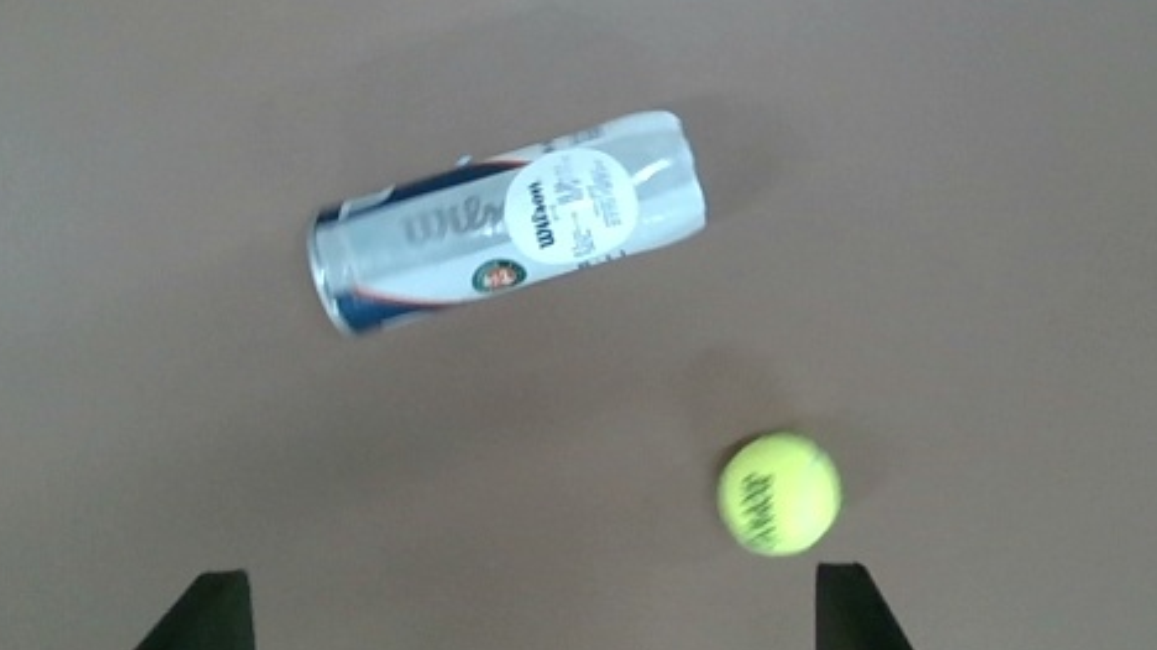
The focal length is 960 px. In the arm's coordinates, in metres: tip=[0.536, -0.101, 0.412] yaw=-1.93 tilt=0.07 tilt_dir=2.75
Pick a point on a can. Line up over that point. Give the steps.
Can: at (601, 194)
Spot straight below the gripper: (573, 226)
Error right in the image ≈ 0.015 m
Error up in the image ≈ 0.017 m
Image right, in the arm's axes = (cos(yaw), sin(yaw)) = (cos(-1.93), sin(-1.93)) = (-0.352, -0.936)
Image up, in the arm's axes = (-sin(yaw), cos(yaw)) = (0.936, -0.352)
Move = error right × image right + error up × image up = 0.015 × (-0.352, -0.936) + 0.017 × (0.936, -0.352) = (0.011, -0.020) m
Goal = tip + move = (0.536, -0.101) + (0.011, -0.020) = (0.547, -0.121) m
Distance to move = √(0.011² + (-0.020)²) = 0.023 m
Lined up already (within 0.02 m)? 0.023 ≥ 0.02, so no
